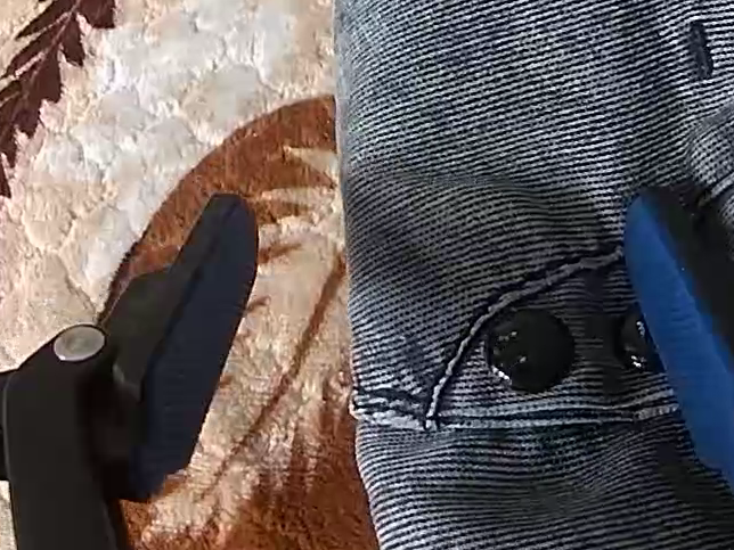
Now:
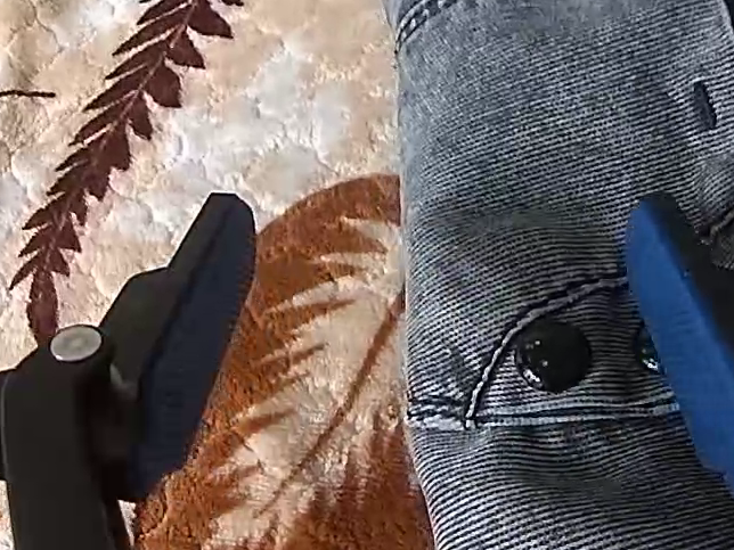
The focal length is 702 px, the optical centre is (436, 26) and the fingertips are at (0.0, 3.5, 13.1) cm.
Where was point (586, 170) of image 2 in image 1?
[561, 125]
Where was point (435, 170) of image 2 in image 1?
[379, 118]
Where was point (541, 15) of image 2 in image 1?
out of view
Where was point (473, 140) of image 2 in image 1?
[424, 84]
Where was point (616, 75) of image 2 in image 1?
[599, 10]
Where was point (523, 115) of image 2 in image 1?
[486, 56]
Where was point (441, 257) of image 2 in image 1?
[393, 225]
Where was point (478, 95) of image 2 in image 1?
[429, 26]
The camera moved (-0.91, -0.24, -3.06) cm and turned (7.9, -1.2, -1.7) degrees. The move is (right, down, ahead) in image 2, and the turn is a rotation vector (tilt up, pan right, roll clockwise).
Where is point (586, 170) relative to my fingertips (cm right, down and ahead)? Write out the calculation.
Match in image 1: (561, 125)
Lens distortion: too large to triangulate
Estimated depth ≈ 14.3 cm
Right of the camera ≈ 3.2 cm
Down from the camera ≈ 3.0 cm
From the fingertips = (right, down, depth) - fingertips = (3.2, 3.0, 14.3) - (0.0, 3.5, 13.1) = (3.2, -0.5, 1.2) cm
Would the fingertips close on that exact spot? maybe
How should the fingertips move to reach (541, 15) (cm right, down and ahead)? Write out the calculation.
Match in image 1: out of view, so can't triangulate
Estimated depth ≈ 16.8 cm
Right of the camera = (x - centre x) * depth / focal length = (541 - 436) * 16.8 / 702 = 2.5 cm
Down from the camera = (y - centre y) * depth / focal length = (15 - 26) * 16.8 / 702 = -0.3 cm
From the fingertips = (right, down, depth) - fingertips = (2.5, -0.3, 16.8) - (0.0, 3.5, 13.1) = (2.5, -3.8, 3.7) cm
Would the fingertips close on that exact spot? no
